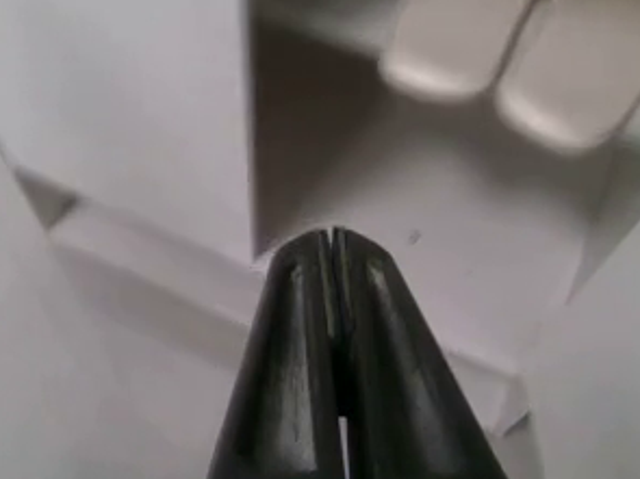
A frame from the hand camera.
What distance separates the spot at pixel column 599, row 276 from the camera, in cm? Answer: Around 50.6 centimetres
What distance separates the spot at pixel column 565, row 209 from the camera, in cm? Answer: Around 74.8 centimetres
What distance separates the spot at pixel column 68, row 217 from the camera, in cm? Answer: Around 86.5 centimetres
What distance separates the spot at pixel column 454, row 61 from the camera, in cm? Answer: Around 49.1 centimetres
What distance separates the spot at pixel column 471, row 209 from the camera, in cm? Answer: Around 74.3 centimetres
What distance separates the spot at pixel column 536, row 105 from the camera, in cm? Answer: Around 47.4 centimetres
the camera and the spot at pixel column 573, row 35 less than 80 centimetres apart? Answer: Yes
